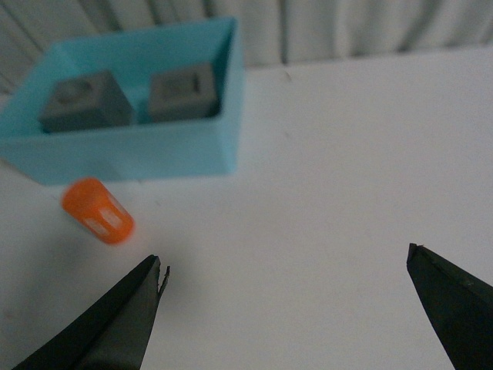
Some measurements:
Prompt: What is the position of the orange cylinder in centimetres, measured from the camera along the axes x right, y up, z backward?
Response: (-16.8, -1.3, -32.2)

